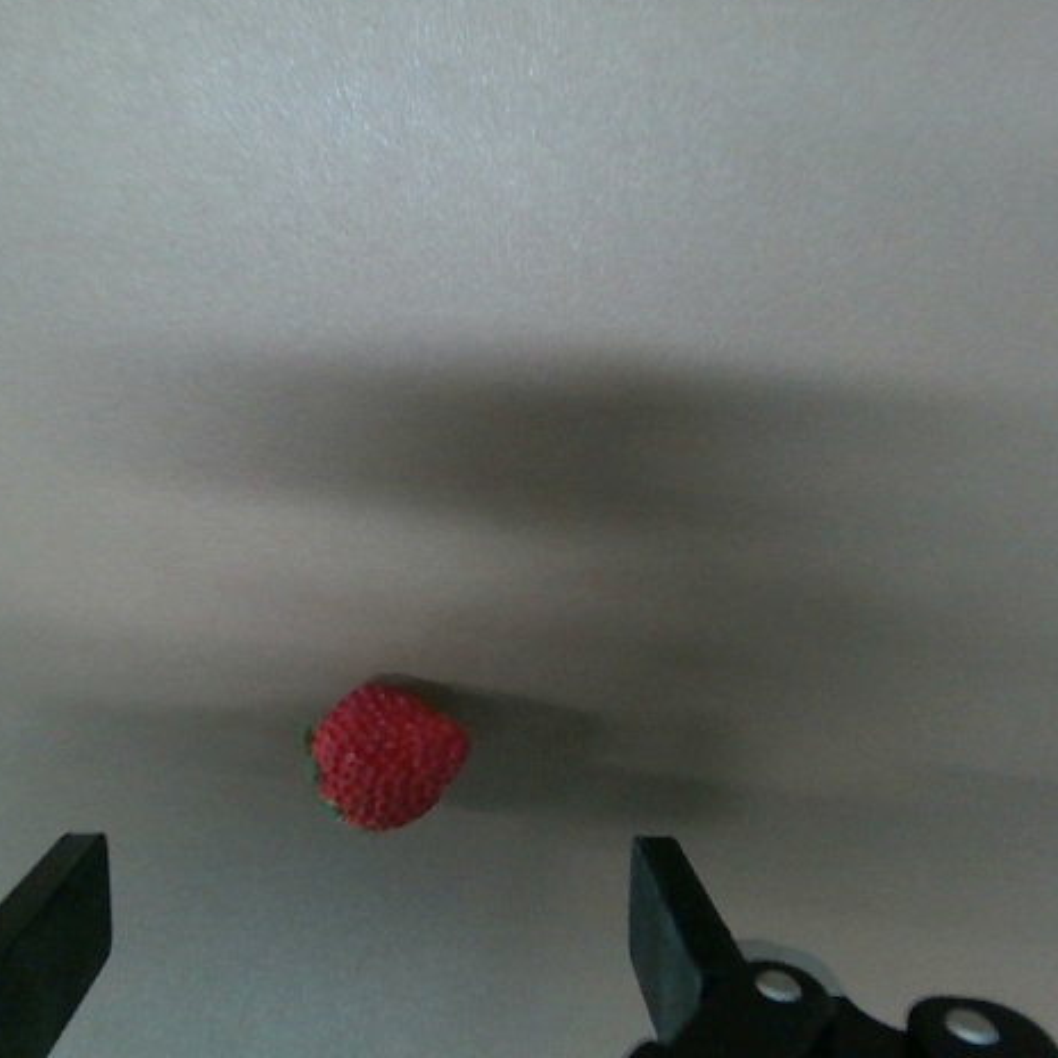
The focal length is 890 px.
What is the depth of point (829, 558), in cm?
19.1
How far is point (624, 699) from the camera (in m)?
0.203
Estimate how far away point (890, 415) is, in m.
0.182
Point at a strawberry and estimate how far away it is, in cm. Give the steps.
Position in the image: (387, 751)
Edges: (333, 807), (432, 708)
Size in the image = √((432 - 333)² + (807 - 708)²) = 140 px
Real size ≈ 3.0 cm
Distance from the camera = focal length × real size / size in the image = 890 × 3.0 / 140 = 19.1 cm
